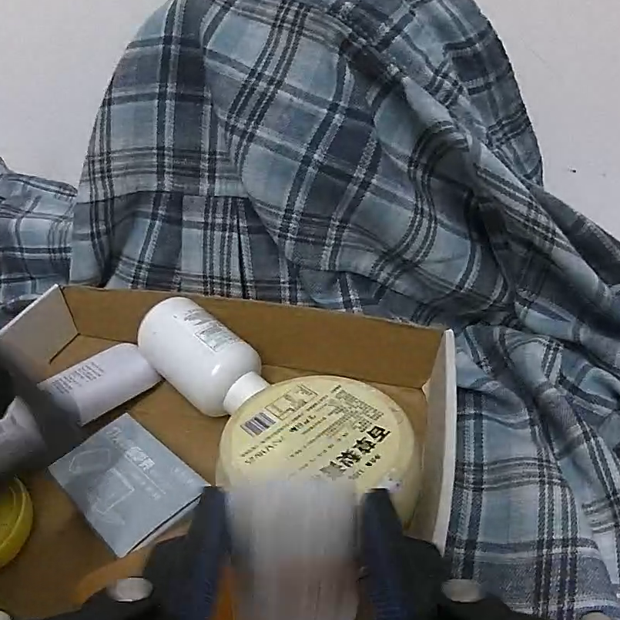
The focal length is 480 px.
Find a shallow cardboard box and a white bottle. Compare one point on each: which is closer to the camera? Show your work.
Shallow cardboard box: pixel (66, 561), depth ~ 17.2 cm
White bottle: pixel (195, 353), depth ~ 21.8 cm
Compare the depths: 17.2 < 21.8
Closer to the camera: shallow cardboard box
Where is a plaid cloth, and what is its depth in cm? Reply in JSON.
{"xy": [319, 133], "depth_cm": 20.3}
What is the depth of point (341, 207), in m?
0.222
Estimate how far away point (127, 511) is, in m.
0.171
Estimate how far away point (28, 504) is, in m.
0.185
